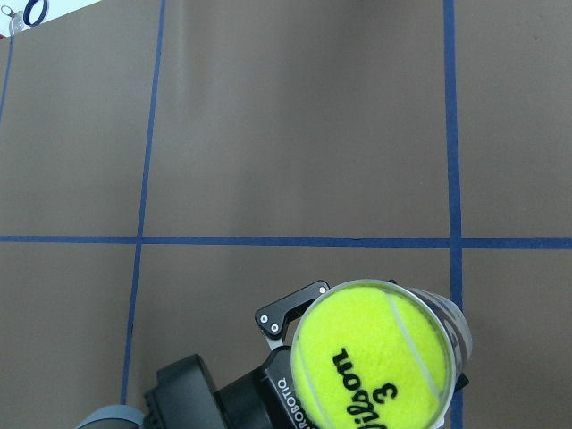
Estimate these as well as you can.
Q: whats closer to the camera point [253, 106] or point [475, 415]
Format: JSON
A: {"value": "point [475, 415]"}
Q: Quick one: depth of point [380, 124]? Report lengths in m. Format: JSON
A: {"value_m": 0.430}
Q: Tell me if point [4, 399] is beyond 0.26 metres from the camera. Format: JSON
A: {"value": true}
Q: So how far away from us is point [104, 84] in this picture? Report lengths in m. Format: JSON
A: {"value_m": 0.649}
